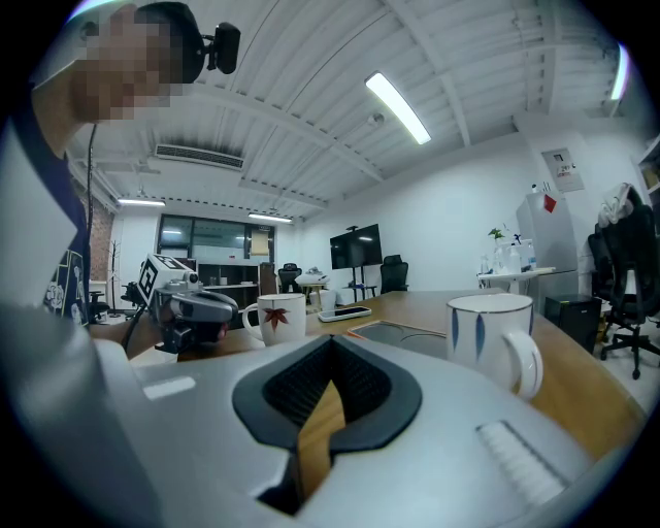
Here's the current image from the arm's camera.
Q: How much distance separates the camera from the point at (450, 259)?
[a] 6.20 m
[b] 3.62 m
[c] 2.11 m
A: [c] 2.11 m
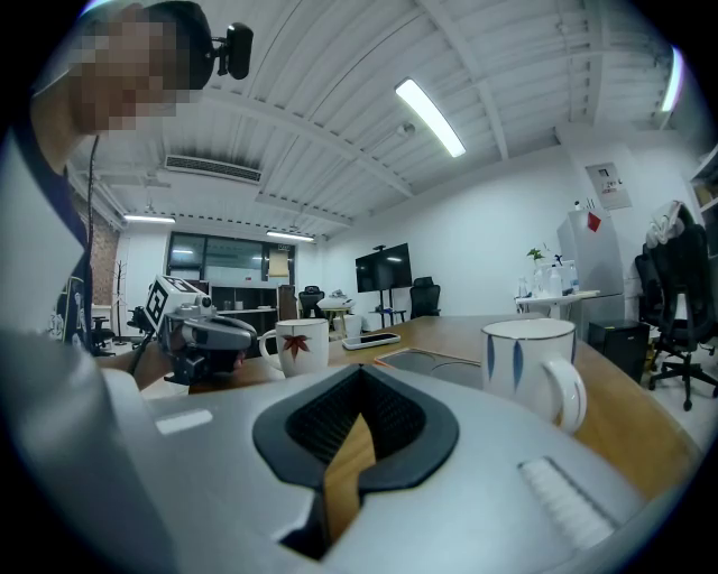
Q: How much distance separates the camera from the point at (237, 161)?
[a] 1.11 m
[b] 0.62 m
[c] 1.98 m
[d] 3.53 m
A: [c] 1.98 m
